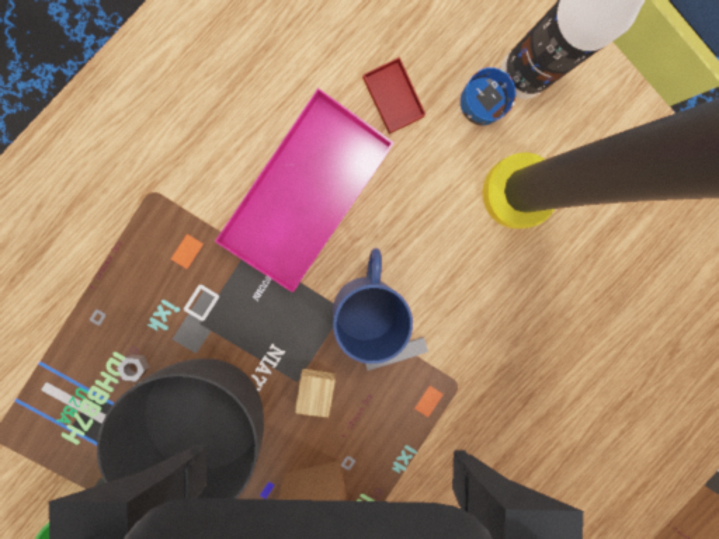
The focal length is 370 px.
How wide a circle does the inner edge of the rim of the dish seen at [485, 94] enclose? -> approximately 2.2 inches
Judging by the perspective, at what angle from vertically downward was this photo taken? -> approximately 6 degrees
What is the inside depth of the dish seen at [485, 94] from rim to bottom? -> approximately 0.8 inches
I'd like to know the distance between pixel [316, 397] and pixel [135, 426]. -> approximately 8.2 inches
